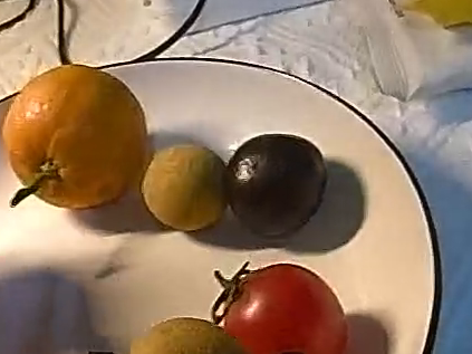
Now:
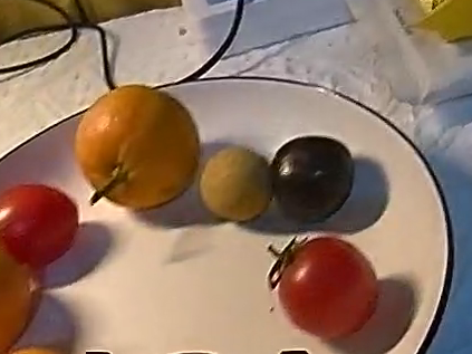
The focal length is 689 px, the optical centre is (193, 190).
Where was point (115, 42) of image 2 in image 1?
[74, 12]
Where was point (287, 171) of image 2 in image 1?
[245, 176]
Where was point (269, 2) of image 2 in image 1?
out of view
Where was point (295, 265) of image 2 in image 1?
[245, 298]
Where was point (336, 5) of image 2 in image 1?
out of view
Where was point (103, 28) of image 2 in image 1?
out of view
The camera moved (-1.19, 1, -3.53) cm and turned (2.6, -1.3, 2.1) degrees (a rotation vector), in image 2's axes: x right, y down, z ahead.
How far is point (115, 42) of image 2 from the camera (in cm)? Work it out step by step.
In image 1: (74, 12)
Lens distortion: too large to triangulate
Depth ≈ 38.0 cm
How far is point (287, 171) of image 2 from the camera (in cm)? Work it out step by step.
In image 1: (245, 176)
Lens distortion: small
With the camera's turn undone = (245, 176) rotated by (-2.6, 1.3, -2.1) degrees = (261, 205)
Parallax in y = 205 − 171 = 34 px
Pixels from centre = 205 − 190 = 15 px
Depth = (focal length × move down − pixels from centre × move ahead) / parallax = (689 × 1 − 15 × (-3.53)) / 34 = (689 − (-52.95)) / 34 = 741.95 / 34 = 21.8 cm
